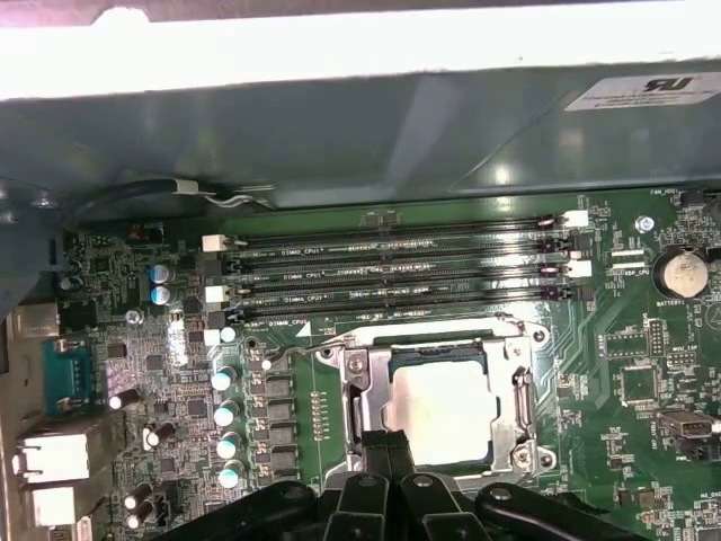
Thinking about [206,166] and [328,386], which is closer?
[206,166]

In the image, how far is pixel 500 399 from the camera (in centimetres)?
19.0

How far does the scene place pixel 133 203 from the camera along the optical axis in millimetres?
163

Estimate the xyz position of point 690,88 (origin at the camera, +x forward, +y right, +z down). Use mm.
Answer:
(88, 66, -37)

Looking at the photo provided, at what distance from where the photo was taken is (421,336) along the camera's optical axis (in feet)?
0.64

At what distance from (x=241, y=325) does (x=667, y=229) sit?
7.69 inches

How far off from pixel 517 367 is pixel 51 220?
0.614 feet

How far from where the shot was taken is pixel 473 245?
19.5 cm

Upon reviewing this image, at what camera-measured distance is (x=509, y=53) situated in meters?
0.05

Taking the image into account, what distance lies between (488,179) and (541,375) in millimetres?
92

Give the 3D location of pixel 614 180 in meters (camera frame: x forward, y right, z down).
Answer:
(0.180, 0.104, -0.038)

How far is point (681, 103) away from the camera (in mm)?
96

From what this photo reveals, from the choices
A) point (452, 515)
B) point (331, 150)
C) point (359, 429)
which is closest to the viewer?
point (452, 515)

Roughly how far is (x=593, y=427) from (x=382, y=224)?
131mm

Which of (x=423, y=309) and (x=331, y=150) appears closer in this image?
(x=331, y=150)

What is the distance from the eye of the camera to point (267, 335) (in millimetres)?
194

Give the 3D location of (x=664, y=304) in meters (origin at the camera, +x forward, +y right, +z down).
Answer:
(0.200, 0.139, 0.013)

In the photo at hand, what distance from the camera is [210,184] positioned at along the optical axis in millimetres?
156

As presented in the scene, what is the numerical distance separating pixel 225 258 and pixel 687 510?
23.4cm

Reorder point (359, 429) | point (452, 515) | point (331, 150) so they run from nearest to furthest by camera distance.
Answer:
point (452, 515) → point (331, 150) → point (359, 429)

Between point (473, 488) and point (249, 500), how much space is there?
0.406 feet

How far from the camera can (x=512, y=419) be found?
19.1cm

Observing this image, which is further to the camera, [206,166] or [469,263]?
[469,263]
